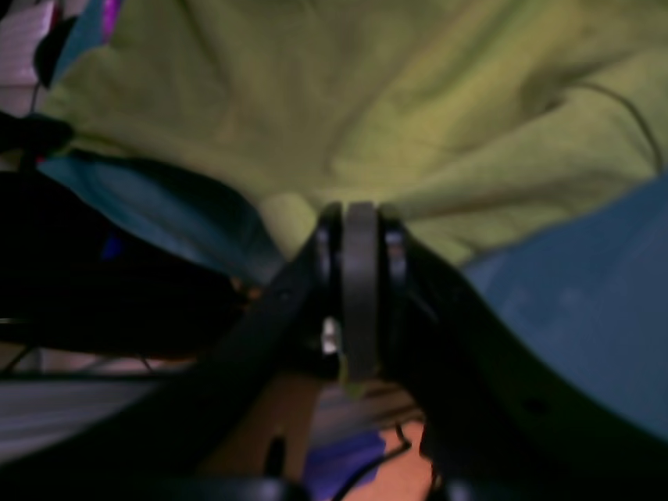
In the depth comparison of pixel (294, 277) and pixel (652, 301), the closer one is pixel (294, 277).
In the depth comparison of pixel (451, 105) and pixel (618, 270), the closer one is pixel (618, 270).
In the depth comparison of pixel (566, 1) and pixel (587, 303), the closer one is pixel (587, 303).
